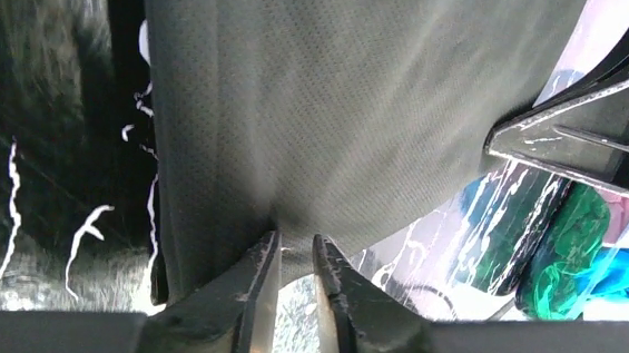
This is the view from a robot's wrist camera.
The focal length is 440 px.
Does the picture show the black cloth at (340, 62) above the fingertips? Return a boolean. true
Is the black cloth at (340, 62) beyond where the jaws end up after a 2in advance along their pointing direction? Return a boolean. false
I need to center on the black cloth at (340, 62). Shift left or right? right
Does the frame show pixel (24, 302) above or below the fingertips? below
